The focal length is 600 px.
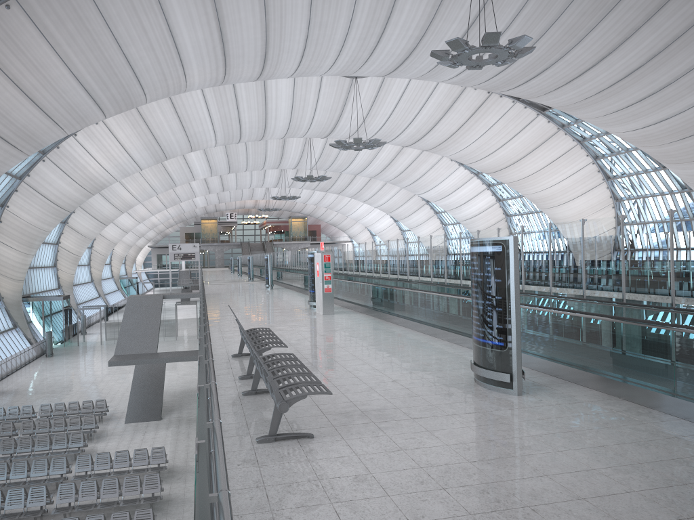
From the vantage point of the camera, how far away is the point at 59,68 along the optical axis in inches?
959

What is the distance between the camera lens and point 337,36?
2842cm

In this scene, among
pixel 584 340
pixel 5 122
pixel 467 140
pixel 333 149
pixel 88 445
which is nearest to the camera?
pixel 584 340

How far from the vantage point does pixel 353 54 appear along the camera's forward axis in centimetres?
3054

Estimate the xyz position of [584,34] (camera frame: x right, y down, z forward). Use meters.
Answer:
(11.62, -11.06, 29.41)

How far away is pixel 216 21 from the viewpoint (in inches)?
1004

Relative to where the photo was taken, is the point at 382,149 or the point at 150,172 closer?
the point at 150,172

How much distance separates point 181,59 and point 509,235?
66.2 feet

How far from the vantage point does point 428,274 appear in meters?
16.9

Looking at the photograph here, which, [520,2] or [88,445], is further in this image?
[520,2]

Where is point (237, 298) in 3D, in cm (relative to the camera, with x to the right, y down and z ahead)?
(-474, 166, 2605)

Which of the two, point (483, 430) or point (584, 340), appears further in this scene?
point (584, 340)

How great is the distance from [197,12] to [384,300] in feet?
52.5

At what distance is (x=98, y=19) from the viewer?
76.4ft

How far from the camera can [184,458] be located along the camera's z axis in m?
20.3

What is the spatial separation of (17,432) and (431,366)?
787 inches

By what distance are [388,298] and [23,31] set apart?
17.6 m

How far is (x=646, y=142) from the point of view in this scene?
37779mm

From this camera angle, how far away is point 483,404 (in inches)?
265

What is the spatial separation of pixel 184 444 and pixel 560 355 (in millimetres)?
17159

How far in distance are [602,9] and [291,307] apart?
67.5 feet

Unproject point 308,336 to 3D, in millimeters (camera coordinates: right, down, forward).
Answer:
(-832, 1642, 12830)

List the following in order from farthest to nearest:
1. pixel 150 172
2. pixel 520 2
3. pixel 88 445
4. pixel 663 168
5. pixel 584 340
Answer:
1. pixel 150 172
2. pixel 663 168
3. pixel 520 2
4. pixel 88 445
5. pixel 584 340
